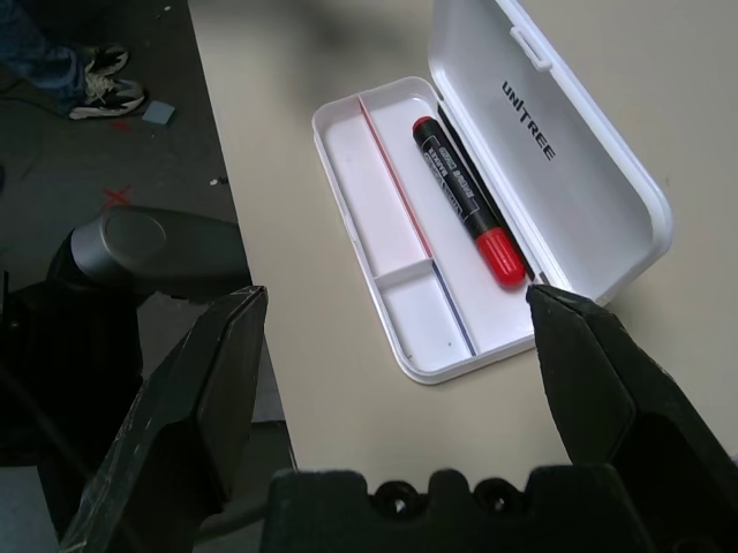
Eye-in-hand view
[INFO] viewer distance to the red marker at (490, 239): 0.25 metres.
